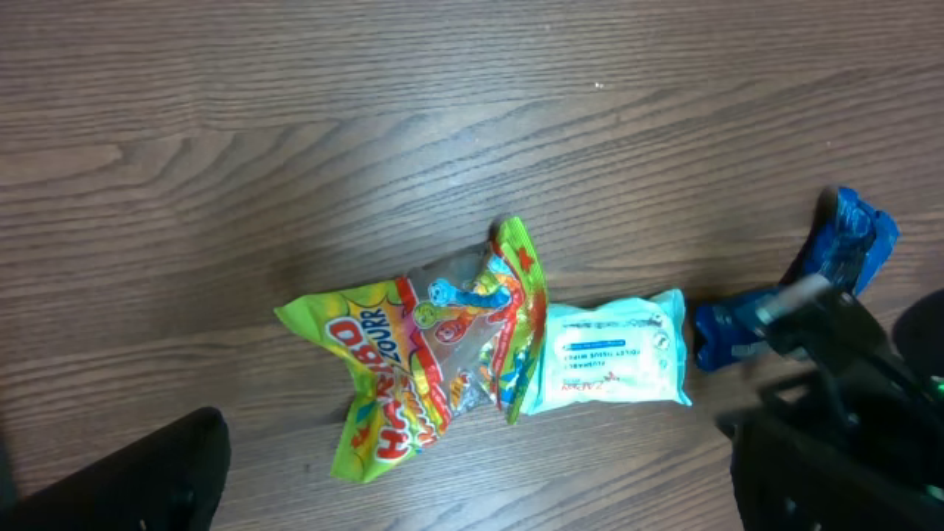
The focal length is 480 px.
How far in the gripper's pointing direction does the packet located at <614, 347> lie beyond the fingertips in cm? ~20.4 cm.
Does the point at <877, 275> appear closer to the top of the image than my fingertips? Yes.
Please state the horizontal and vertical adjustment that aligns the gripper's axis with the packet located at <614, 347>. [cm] Right: 9.8 cm and down: 12.5 cm.
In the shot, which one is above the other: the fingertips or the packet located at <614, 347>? The packet located at <614, 347>.
